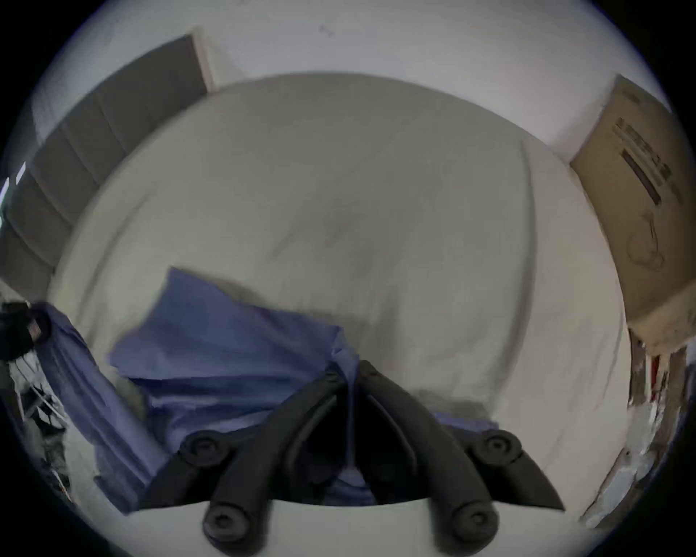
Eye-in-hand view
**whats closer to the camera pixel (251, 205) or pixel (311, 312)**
pixel (311, 312)

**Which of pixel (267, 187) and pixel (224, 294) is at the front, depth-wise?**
pixel (224, 294)

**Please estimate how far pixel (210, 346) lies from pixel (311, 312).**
~97 mm

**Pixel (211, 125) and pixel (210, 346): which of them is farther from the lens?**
pixel (211, 125)

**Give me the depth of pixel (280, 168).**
~217 mm

